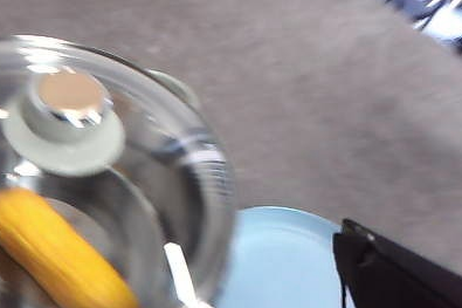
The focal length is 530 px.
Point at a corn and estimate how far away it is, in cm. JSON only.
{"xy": [60, 254], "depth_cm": 35.2}
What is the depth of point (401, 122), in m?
0.719
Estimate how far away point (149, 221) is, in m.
0.435
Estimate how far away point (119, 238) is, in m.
0.438
